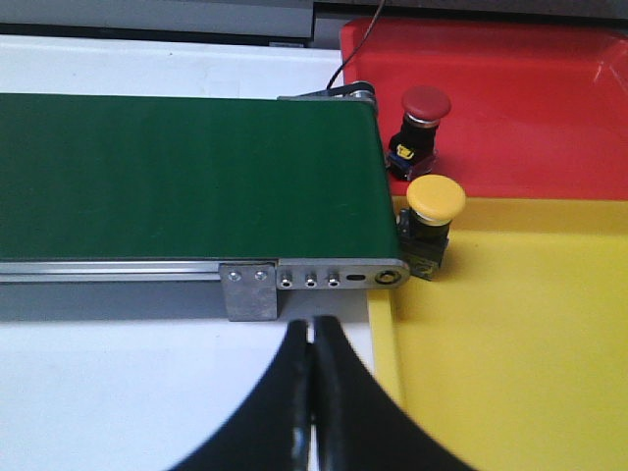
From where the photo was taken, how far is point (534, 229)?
1.285 ft

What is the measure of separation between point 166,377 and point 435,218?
7.81 inches

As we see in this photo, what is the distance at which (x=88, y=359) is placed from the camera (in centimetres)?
31.4

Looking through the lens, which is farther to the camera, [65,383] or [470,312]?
[470,312]

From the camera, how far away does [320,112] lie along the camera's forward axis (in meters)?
0.368

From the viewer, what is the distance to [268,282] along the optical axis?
11.59 inches

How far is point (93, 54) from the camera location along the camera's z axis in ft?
1.706

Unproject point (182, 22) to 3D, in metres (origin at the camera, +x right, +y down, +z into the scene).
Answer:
(-0.141, -0.221, 0.533)

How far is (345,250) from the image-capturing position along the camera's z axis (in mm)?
290

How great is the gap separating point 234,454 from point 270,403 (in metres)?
0.014

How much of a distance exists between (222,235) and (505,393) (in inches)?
8.10

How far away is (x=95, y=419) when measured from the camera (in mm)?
291

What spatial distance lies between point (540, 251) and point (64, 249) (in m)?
0.339

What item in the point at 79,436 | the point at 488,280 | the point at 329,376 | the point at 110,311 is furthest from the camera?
the point at 488,280

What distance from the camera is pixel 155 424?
0.291 metres

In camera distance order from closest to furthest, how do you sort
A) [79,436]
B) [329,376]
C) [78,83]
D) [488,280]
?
[329,376] → [79,436] → [488,280] → [78,83]

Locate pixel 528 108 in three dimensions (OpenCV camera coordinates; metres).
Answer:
(0.224, -0.119, 0.502)

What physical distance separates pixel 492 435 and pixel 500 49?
0.420 meters

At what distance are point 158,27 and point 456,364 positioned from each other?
0.462m

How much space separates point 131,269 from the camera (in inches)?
11.12

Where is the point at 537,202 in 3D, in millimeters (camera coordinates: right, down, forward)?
(175, -17, 376)

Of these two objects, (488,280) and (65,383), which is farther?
(488,280)

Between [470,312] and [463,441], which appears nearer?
[463,441]
